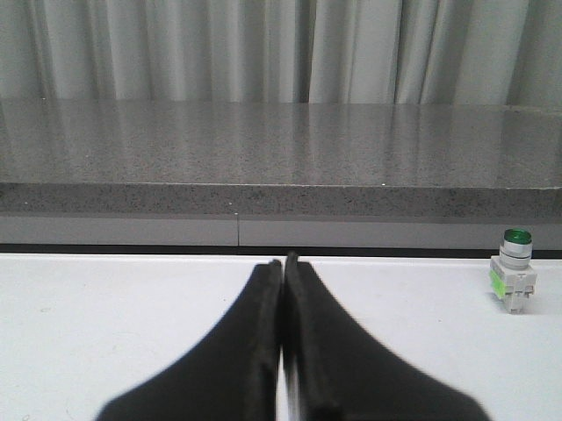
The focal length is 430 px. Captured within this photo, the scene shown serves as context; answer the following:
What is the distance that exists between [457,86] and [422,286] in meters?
0.819

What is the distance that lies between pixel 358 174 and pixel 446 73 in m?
0.693

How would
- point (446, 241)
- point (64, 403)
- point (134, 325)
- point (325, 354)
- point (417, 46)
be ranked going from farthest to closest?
point (417, 46) → point (446, 241) → point (134, 325) → point (64, 403) → point (325, 354)

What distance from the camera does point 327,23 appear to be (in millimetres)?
1045

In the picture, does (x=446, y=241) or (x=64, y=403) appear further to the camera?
(x=446, y=241)

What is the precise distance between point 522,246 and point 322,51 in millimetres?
775

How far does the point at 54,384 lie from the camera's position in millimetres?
351

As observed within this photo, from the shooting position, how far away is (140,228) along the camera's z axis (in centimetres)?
54.6

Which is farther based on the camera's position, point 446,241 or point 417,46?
point 417,46

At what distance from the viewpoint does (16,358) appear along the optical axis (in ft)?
1.244

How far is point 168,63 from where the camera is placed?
43.68 inches

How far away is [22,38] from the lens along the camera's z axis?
1.105 meters

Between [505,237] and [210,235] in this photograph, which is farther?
[210,235]

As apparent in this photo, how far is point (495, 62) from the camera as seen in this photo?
1.094 m

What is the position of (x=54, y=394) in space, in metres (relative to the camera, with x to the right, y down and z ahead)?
(-0.179, 0.161, 0.343)

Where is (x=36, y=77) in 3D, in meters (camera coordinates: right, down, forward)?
(-0.650, -0.301, 1.151)

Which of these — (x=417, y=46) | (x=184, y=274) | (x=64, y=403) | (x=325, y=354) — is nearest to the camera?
(x=325, y=354)

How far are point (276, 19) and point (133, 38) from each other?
36.2 cm

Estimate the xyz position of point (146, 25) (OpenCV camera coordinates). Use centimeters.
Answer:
(-34.2, -41.7, 109.3)

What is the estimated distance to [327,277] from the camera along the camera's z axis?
508 mm

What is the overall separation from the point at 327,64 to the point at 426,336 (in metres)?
0.820

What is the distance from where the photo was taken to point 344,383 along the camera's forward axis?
0.063 m

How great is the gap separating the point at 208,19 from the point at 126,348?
89.9 cm
